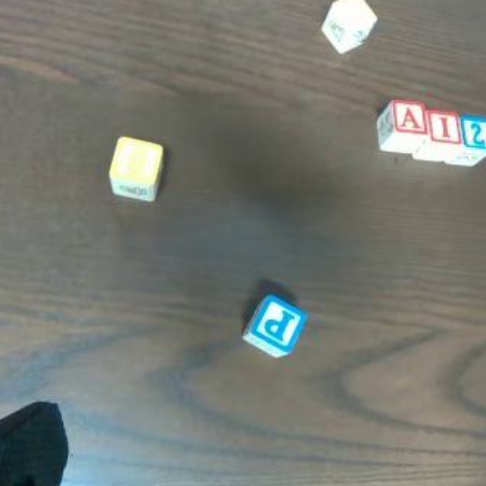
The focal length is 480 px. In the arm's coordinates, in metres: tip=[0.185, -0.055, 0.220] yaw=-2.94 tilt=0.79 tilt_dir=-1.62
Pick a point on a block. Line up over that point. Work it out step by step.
Block: pixel (274, 327)
Spot straight below the gripper: (188, 412)
Error right in the image ≈ 0.049 m
Error up in the image ≈ 0.053 m
Image right, in the arm's axes = (cos(yaw), sin(yaw)) = (cos(-2.94), sin(-2.94)) = (-0.980, -0.200)
Image up, in the arm's axes = (-sin(yaw), cos(yaw)) = (0.200, -0.980)
Move = error right × image right + error up × image up = 0.049 × (-0.980, -0.200) + 0.053 × (0.200, -0.980) = (-0.037, -0.062) m
Target = tip + move = (0.185, -0.055) + (-0.037, -0.062) = (0.148, -0.117) m
Length of the move = √((-0.037)² + (-0.062)²) = 0.072 m
Lined up already (within 0.02 m)? 0.072 ≥ 0.02, so no
